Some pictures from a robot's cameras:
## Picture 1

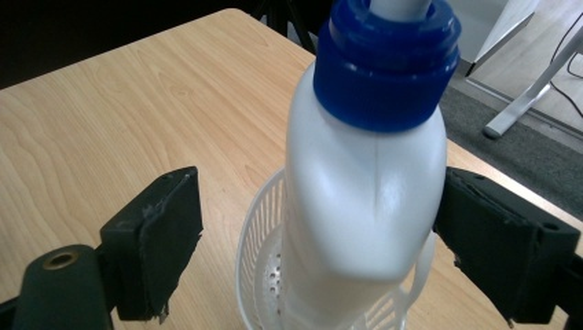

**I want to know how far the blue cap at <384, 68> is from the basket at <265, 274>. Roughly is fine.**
roughly 23cm

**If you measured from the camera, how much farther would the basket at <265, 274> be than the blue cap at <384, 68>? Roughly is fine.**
roughly 19cm

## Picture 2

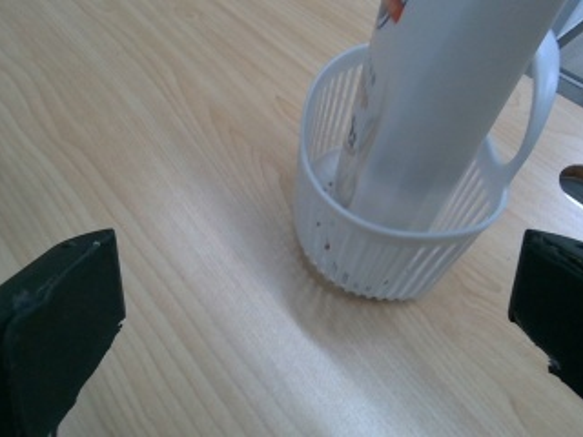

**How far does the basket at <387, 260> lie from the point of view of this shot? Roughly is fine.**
roughly 19cm

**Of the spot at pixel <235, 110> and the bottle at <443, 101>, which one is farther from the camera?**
the spot at pixel <235, 110>

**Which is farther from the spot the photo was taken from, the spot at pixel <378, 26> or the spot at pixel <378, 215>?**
the spot at pixel <378, 215>

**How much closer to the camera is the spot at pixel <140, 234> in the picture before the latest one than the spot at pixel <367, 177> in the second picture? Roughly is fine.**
12cm

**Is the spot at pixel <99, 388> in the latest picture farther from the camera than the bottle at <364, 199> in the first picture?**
yes

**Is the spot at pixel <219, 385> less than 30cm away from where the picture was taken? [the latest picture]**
yes

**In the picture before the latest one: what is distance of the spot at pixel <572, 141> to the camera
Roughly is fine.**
roughly 116cm

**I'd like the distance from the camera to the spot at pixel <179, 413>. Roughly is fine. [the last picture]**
roughly 20cm

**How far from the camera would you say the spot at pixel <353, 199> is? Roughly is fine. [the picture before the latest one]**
roughly 7cm

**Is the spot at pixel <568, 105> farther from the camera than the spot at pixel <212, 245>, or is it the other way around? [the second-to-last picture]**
the spot at pixel <568, 105>

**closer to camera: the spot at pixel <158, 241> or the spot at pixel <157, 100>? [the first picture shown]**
the spot at pixel <158, 241>

